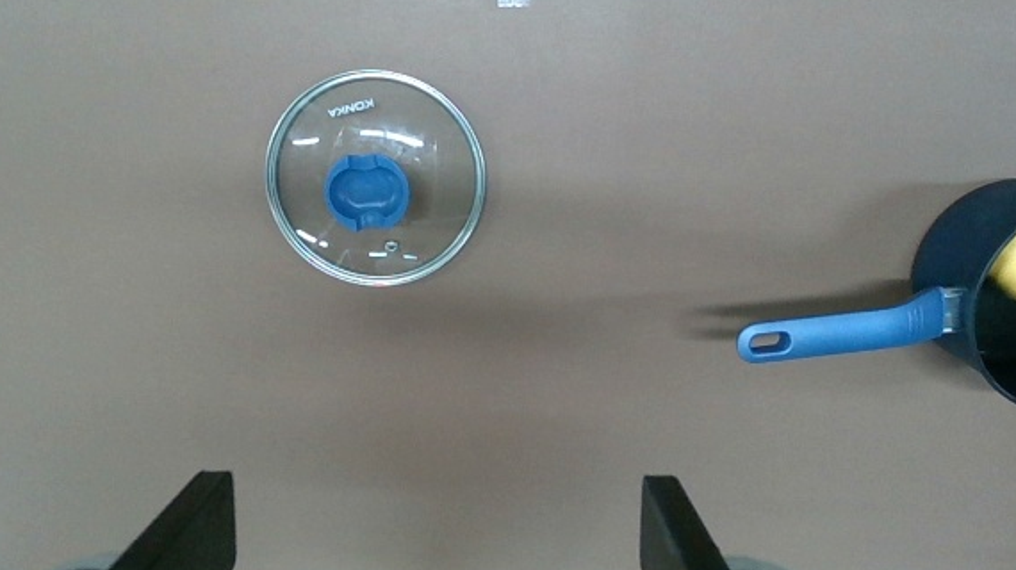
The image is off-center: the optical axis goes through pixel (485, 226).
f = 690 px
[request] Give the lid's coordinates in the camera frame, in mm, with axes x right, y up, z backward.
[reply] (-78, 47, -494)
